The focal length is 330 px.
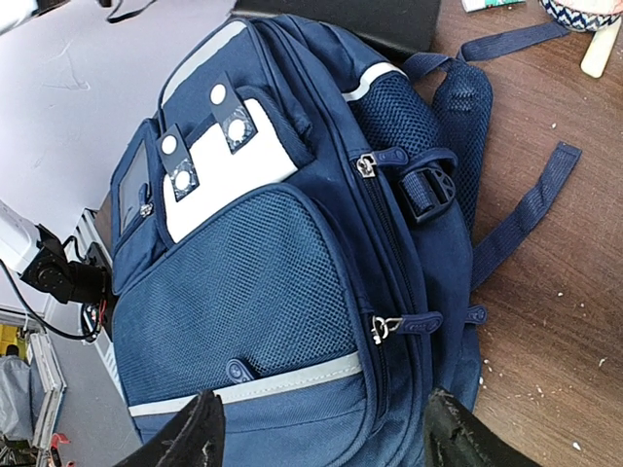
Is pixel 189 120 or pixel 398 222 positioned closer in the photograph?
pixel 398 222

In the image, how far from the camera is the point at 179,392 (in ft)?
0.63

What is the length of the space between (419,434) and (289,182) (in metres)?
0.16

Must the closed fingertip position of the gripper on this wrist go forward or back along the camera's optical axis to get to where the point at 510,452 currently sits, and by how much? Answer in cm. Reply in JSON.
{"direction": "back", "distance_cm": 4.0}

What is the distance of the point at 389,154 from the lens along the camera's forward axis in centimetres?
19.6

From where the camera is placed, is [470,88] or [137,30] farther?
[137,30]

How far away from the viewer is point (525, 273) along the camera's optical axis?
0.22 metres

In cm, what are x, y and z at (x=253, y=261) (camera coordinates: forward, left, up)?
(17.8, 3.4, -1.6)

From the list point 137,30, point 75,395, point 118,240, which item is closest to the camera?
point 118,240

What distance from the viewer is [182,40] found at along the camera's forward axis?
54.4cm

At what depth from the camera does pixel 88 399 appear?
1.344ft

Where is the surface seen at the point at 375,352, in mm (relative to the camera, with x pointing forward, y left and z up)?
(136, -26, -53)

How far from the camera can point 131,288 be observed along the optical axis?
0.790ft

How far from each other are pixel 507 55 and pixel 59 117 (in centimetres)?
68.2

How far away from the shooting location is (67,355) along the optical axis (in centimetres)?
46.7

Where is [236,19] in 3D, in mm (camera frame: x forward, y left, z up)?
(246, 71, 187)

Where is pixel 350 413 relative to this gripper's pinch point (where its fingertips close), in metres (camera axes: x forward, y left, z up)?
(0.043, -0.014, -0.029)

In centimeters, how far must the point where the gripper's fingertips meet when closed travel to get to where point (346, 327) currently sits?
5.2

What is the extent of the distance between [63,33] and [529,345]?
2.435ft

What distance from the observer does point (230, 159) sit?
0.676 ft

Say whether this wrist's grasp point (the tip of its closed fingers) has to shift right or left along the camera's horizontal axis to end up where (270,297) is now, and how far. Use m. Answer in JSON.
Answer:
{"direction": "left", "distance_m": 0.026}

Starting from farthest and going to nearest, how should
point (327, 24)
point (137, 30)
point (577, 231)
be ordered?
point (137, 30) → point (327, 24) → point (577, 231)

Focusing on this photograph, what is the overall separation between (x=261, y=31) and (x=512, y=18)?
11.38 inches

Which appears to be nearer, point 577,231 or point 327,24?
point 577,231

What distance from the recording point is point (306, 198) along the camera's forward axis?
0.16 metres

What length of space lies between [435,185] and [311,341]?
4.75 inches

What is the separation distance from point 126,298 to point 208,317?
0.11 meters
